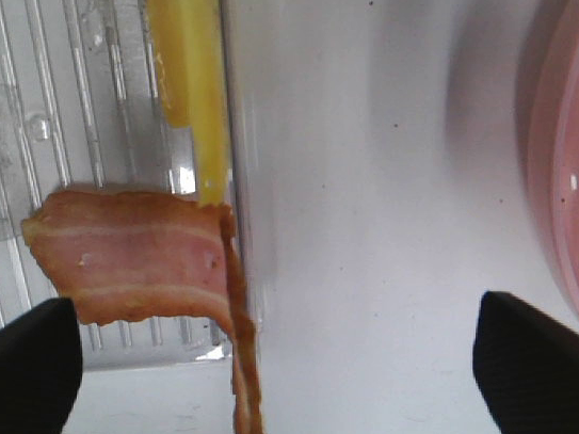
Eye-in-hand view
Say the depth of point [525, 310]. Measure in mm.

108

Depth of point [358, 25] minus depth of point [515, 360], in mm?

57

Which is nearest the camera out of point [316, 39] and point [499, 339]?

point [499, 339]

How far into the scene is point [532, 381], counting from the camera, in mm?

101

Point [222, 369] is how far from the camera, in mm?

205

